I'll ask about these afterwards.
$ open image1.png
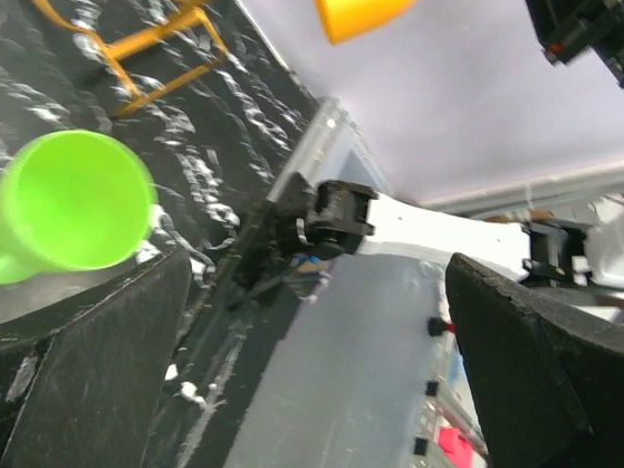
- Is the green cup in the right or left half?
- Left
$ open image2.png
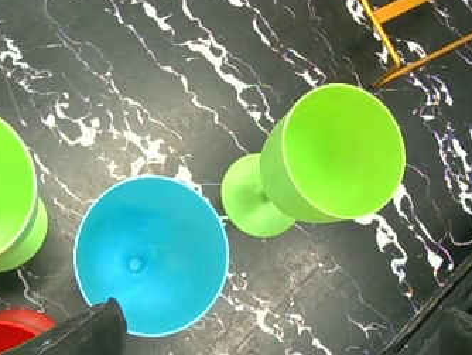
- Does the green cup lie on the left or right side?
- Right
